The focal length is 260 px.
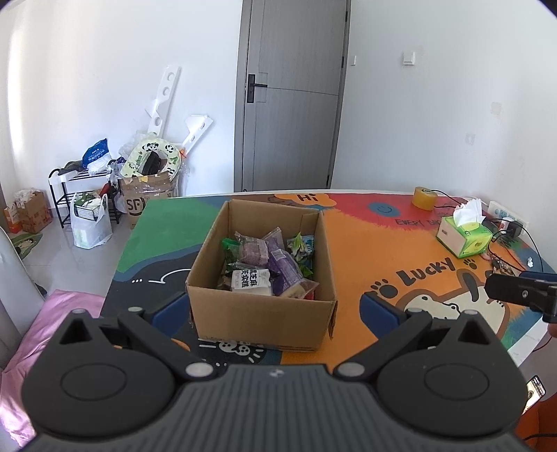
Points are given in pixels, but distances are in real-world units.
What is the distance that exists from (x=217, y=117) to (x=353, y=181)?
45.02 inches

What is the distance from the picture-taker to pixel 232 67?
161.5cm

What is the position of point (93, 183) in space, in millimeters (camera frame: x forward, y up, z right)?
(1684, 398, -1461)

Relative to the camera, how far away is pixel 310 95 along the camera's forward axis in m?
1.854

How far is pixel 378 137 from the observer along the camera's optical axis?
1503mm

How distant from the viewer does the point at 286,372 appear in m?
0.059

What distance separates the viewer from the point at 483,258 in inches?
19.45

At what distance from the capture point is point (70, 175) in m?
1.529

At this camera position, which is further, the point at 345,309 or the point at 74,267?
the point at 74,267

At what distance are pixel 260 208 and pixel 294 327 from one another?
0.210m

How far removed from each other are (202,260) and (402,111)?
4.725 feet

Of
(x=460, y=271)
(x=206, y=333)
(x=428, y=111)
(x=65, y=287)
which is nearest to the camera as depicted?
(x=206, y=333)

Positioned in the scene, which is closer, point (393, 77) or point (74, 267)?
point (393, 77)

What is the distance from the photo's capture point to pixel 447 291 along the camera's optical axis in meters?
0.395

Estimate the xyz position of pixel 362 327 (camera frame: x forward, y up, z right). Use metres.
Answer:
(0.332, -0.133, 0.121)

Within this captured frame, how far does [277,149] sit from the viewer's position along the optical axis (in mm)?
2040

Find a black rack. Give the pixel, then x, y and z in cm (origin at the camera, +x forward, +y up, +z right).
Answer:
(63, 201), at (168.5, 27.0, -184.6)

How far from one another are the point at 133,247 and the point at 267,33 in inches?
73.69
